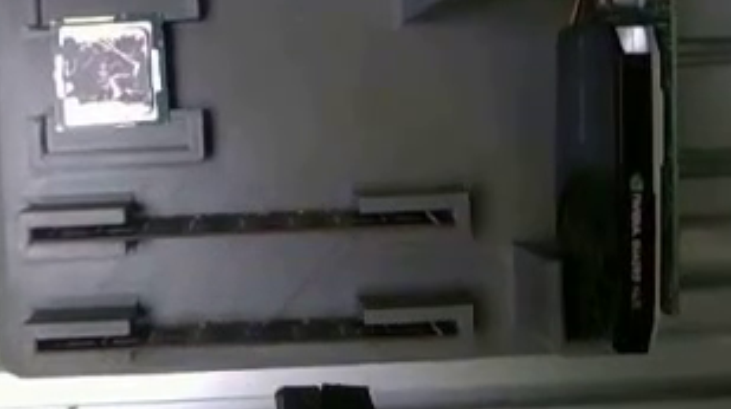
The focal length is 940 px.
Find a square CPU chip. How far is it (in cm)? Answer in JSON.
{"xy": [107, 60], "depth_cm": 30.8}
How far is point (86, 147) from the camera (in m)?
0.312
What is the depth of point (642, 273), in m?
0.249
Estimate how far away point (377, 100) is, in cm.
31.9
